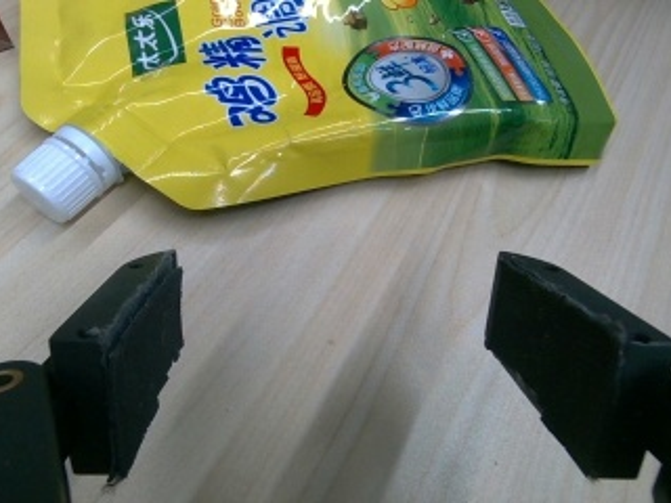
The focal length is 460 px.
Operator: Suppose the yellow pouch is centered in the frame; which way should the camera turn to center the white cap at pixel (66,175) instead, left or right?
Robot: left
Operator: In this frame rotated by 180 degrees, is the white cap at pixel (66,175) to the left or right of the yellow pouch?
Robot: right
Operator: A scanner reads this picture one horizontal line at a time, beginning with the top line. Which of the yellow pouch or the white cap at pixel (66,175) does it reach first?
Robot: the yellow pouch
